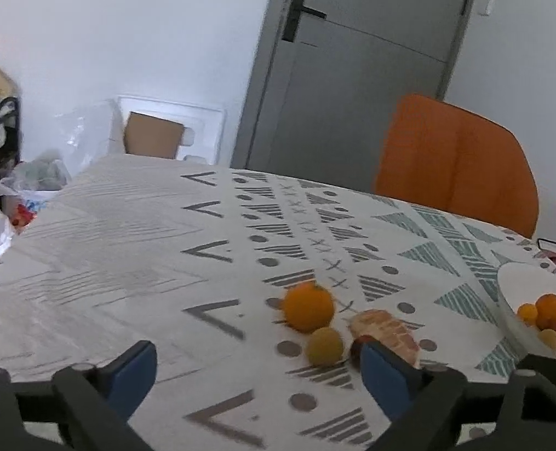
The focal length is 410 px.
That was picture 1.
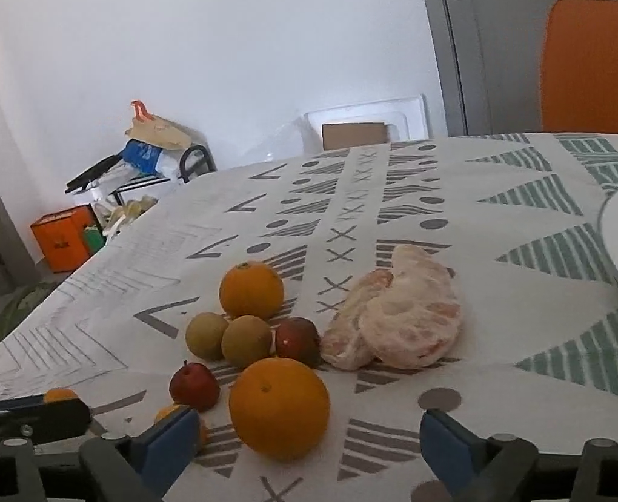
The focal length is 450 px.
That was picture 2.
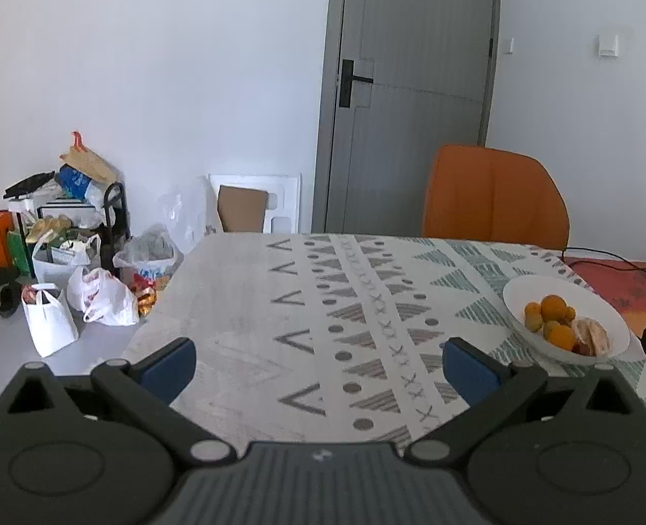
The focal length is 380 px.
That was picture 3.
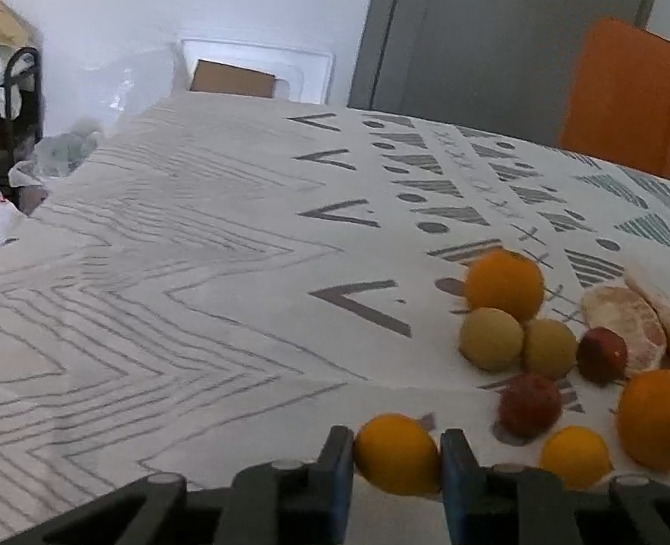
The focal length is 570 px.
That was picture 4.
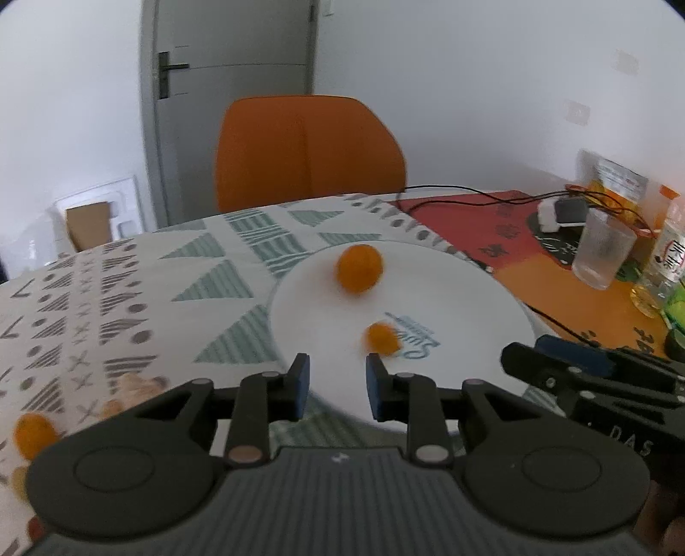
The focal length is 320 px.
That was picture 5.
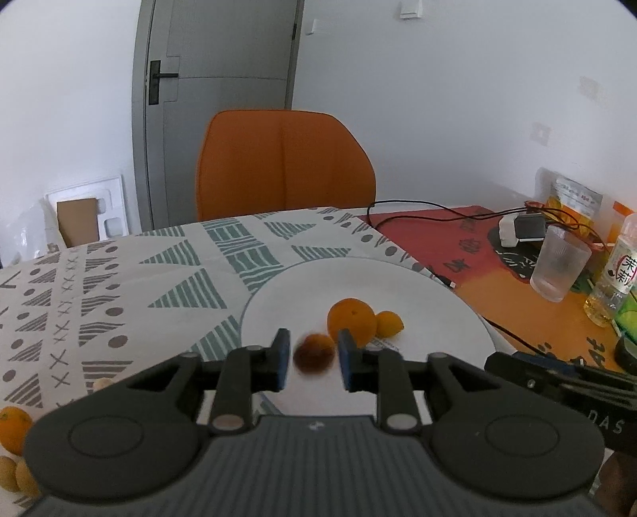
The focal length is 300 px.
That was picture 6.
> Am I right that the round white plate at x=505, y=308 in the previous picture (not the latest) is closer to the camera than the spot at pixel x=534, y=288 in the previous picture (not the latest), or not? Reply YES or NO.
YES
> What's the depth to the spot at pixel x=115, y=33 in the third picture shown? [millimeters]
1393 mm
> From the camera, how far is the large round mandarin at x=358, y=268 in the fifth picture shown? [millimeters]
268 mm
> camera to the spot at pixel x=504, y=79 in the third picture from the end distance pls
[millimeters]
1650 mm
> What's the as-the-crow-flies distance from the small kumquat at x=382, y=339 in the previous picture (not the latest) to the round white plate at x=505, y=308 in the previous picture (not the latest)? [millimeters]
116 mm
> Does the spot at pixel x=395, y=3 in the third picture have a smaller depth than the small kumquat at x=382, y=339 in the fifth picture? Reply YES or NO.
NO
